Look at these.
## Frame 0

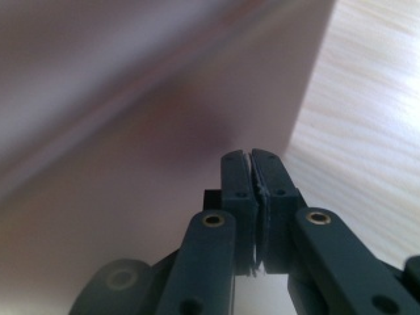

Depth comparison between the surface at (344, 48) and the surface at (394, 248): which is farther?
the surface at (344, 48)

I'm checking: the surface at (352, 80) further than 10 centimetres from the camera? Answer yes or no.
yes

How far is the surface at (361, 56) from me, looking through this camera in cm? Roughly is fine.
22 centimetres

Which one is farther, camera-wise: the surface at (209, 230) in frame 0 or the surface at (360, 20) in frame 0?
the surface at (360, 20) in frame 0

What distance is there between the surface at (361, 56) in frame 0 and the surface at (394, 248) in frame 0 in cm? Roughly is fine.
15 centimetres

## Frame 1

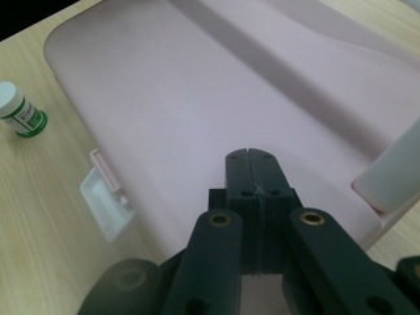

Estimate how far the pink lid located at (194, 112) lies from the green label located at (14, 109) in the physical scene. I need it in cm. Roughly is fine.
28 centimetres

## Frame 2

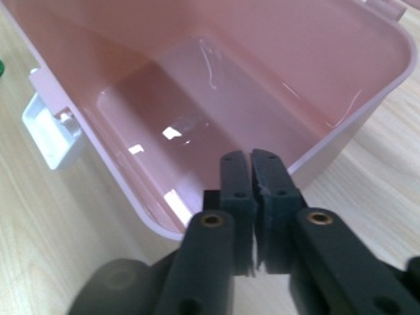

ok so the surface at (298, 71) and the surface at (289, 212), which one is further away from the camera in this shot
the surface at (298, 71)

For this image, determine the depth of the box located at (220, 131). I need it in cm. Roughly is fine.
27 centimetres

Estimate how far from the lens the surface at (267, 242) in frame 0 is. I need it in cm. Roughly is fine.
8 centimetres

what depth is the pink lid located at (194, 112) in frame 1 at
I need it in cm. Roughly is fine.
13 centimetres

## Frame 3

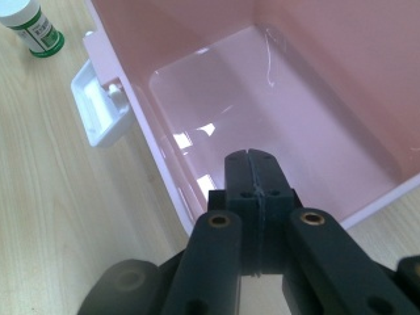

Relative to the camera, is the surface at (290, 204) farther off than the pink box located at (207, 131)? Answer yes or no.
no

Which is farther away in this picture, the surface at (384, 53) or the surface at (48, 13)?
the surface at (48, 13)

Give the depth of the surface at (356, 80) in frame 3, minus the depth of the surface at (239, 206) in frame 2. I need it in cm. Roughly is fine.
15 centimetres

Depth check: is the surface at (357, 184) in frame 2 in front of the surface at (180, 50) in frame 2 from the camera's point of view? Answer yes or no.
yes

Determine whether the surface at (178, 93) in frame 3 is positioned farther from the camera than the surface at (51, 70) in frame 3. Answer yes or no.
no

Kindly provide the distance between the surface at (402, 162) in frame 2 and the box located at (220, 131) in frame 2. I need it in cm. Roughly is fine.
16 centimetres

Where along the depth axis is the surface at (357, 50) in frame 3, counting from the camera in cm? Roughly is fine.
22 centimetres

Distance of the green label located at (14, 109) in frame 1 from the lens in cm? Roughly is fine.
32 centimetres

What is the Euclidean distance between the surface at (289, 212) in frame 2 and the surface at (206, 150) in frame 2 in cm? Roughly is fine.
19 centimetres

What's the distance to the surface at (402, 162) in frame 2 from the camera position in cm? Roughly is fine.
24 centimetres

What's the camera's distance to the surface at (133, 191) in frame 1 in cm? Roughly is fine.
11 centimetres

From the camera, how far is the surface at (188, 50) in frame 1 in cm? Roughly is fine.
16 centimetres

